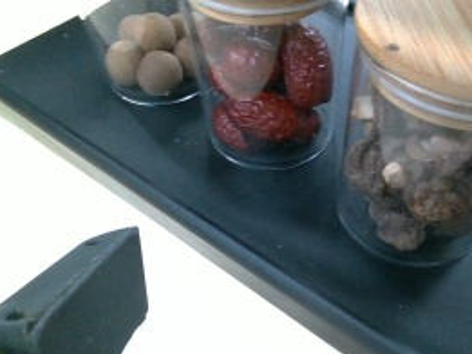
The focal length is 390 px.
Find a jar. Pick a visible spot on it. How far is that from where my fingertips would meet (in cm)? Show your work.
Where the fingertips would meet: at (321, 239), depth ≈ 11.2 cm
Jar: at (266, 42), depth ≈ 14.4 cm
Ahead = object depth - fingertip depth = 14.4 - 11.2 = 3.2 cm
Right of the fingertips ≈ -1.8 cm
Down from the fingertips ≈ -7.1 cm
Straight-line distance = √(ahead² + right² + down²) = √(3.2² + (-1.8)² + (-7.1)²) = 8.0 cm
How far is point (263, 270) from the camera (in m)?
0.152
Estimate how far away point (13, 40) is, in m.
0.270
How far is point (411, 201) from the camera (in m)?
0.131
